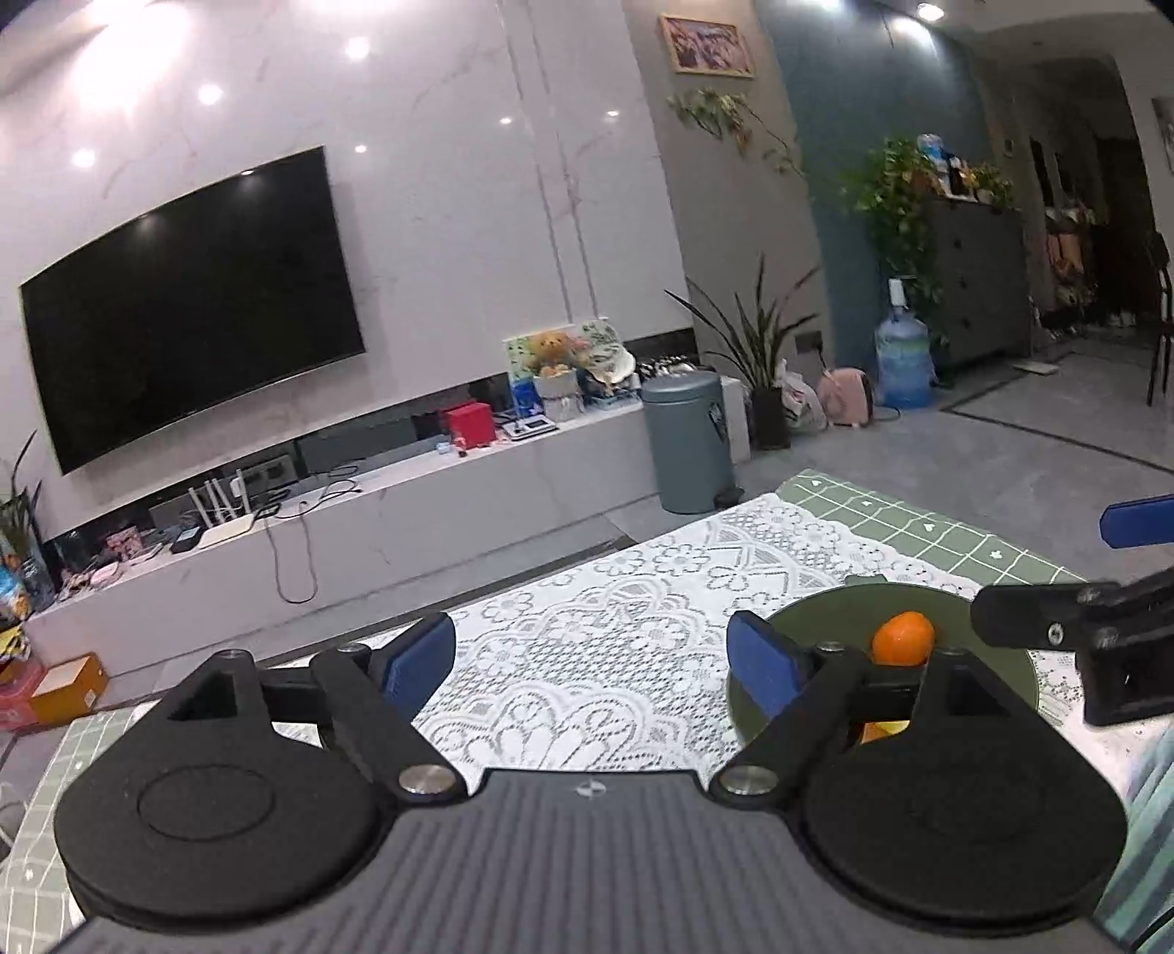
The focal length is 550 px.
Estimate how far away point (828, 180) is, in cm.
210.0
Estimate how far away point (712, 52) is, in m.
1.78
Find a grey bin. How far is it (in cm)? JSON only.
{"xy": [682, 405], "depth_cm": 157.2}
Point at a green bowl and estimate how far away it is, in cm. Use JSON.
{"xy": [845, 614], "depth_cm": 36.2}
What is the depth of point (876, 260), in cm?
230.6
